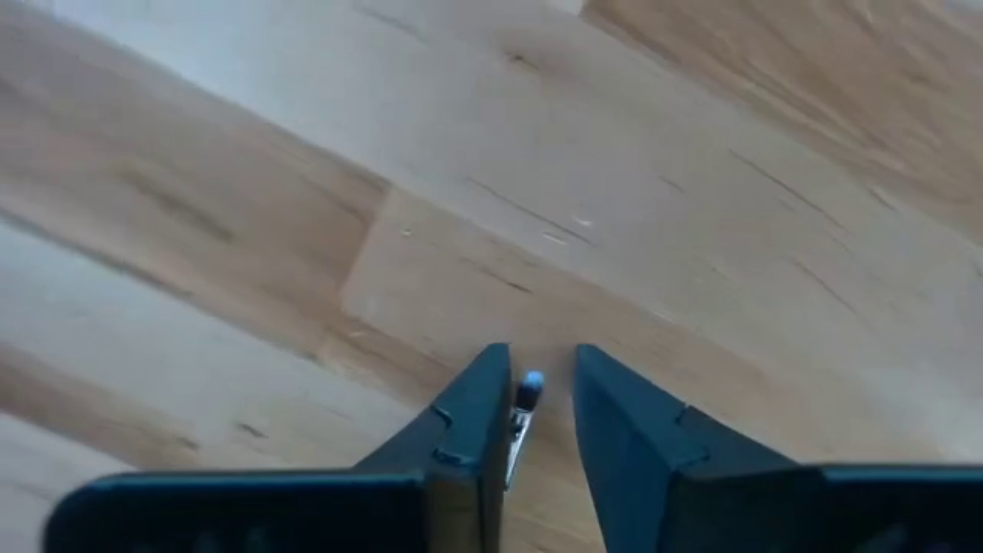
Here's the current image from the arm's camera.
Tell me how far the end effector's fingertips are from the thin brush at pixel (530, 386). Answer in centimetres. Reply in plain English.
Answer:
Around 2.1 cm to the thin brush at pixel (530, 386).
